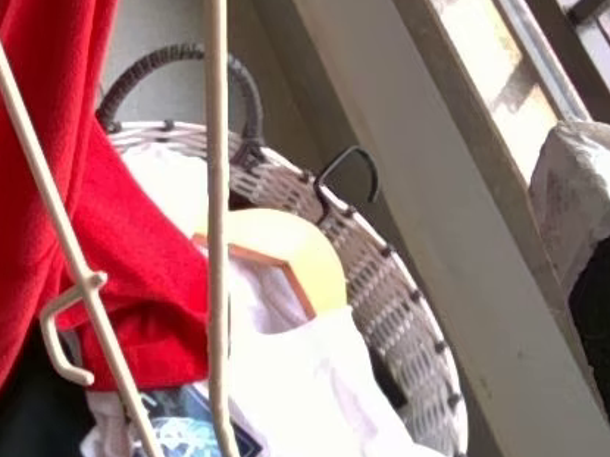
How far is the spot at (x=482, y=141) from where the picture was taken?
It's about 95.1 cm away.

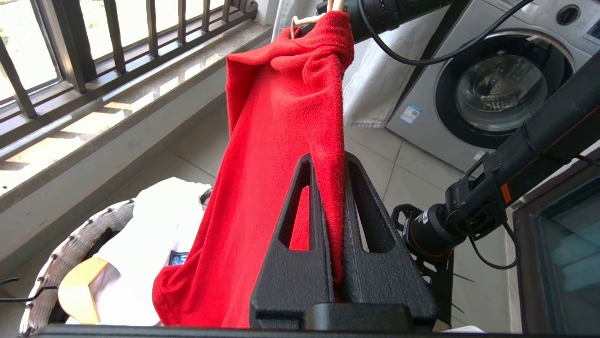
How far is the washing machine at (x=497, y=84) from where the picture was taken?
It's about 144.1 cm away.

